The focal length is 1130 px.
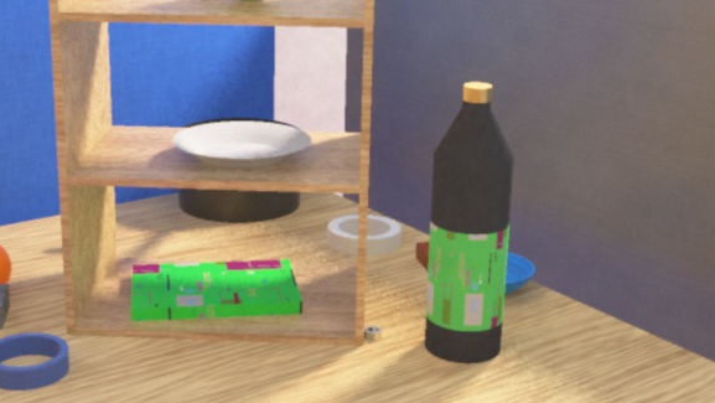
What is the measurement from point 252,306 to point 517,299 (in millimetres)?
348

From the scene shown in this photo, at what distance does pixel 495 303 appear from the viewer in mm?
1275

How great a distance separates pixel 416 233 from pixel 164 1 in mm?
578

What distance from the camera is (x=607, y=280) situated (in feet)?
5.23

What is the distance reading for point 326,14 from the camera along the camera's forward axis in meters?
1.23

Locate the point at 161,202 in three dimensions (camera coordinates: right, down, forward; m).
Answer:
(-0.312, 0.002, 1.790)

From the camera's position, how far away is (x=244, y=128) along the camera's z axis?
4.646 feet

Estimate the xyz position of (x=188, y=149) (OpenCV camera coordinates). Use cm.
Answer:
(-20.0, -6.2, 133.4)

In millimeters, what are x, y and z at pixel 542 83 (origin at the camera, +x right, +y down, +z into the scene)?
(265, -169, 1627)

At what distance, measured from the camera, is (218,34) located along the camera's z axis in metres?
1.87

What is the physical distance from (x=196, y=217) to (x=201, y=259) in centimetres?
17.7

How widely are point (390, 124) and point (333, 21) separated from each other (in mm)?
728

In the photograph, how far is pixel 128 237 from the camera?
163.7cm

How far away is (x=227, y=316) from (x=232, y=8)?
37.2cm

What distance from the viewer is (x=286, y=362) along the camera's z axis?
4.180ft

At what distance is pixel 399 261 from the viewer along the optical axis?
158.0 cm

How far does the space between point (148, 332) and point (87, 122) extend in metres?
0.26

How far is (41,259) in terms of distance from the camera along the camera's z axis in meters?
1.54
